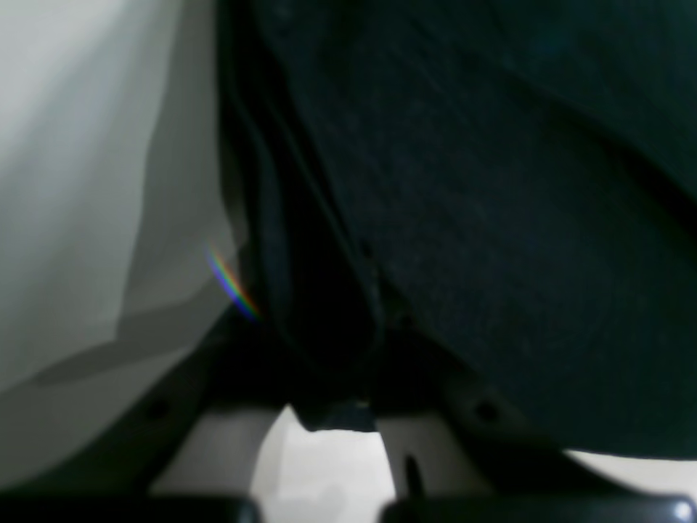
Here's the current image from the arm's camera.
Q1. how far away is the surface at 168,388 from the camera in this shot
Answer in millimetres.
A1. 64 millimetres

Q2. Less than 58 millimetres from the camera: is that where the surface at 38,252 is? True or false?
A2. false

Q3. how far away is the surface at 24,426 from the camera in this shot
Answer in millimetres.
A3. 86 millimetres

